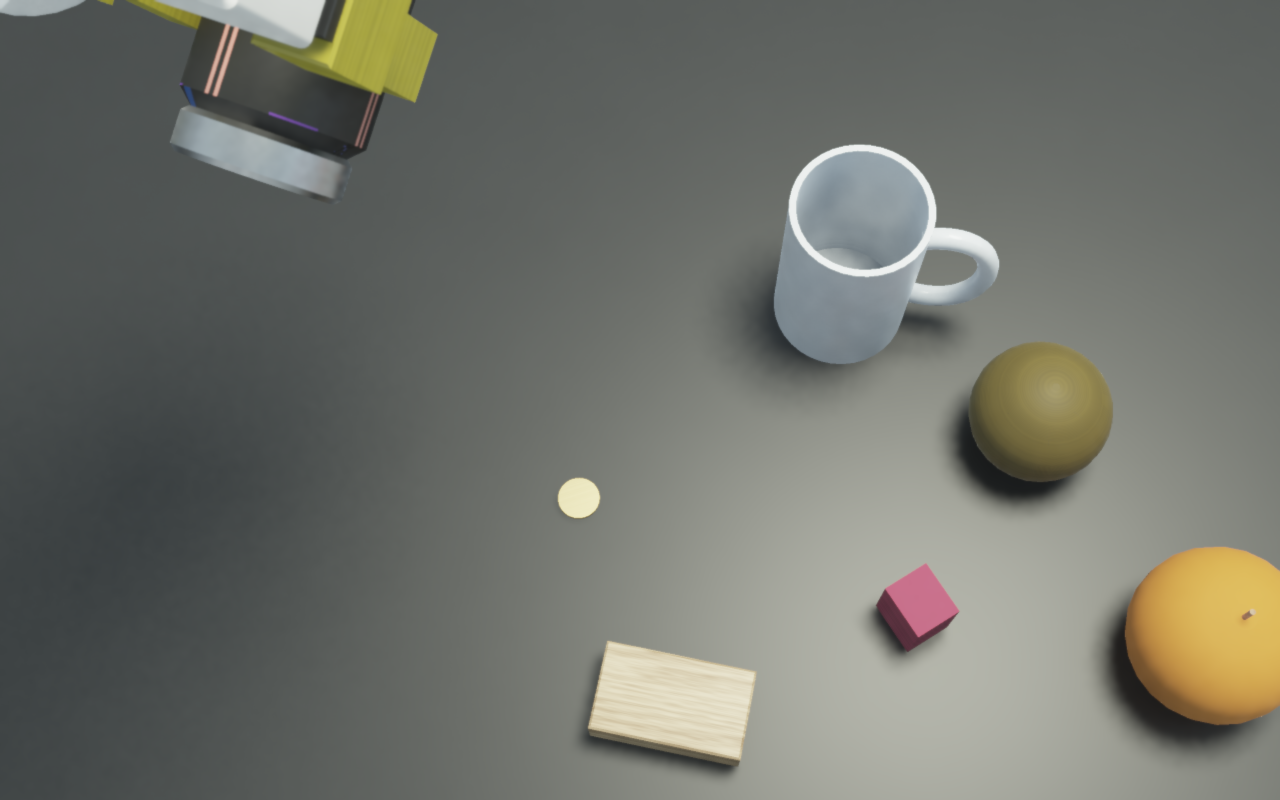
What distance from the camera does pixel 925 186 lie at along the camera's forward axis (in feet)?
2.356

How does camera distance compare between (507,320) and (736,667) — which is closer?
(736,667)

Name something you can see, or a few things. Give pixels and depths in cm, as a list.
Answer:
- jar (270,115): 47.9 cm

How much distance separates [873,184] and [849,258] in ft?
0.238

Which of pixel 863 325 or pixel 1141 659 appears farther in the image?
pixel 863 325

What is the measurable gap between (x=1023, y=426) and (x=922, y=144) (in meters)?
0.190

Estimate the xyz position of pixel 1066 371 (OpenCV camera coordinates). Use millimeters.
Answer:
(195, -13, 729)

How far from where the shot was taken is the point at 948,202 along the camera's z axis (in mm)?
833

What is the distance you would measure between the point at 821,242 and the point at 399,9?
1.341 ft

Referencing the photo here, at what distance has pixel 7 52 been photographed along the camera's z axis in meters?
0.873

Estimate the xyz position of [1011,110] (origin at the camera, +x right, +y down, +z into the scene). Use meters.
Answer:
(0.199, -0.155, 0.851)

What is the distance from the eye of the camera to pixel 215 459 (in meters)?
0.790

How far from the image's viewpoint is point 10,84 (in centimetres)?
86.6

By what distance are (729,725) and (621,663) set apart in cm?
5.6

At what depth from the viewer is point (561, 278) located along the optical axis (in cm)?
82.1

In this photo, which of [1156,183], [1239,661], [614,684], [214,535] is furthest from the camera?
[1156,183]

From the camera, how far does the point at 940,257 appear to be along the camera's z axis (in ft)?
2.697

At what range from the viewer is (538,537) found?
773 millimetres
